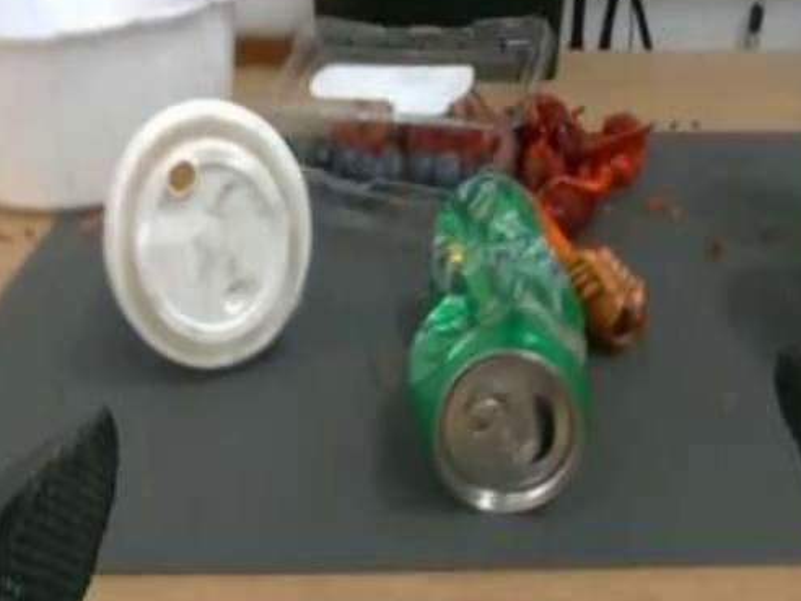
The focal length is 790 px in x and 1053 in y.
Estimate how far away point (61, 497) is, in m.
0.101
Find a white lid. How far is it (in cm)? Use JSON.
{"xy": [210, 207], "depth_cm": 34.4}
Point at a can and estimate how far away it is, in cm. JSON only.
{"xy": [498, 354], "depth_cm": 27.2}
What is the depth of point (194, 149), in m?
0.338
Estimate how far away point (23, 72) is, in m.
0.460
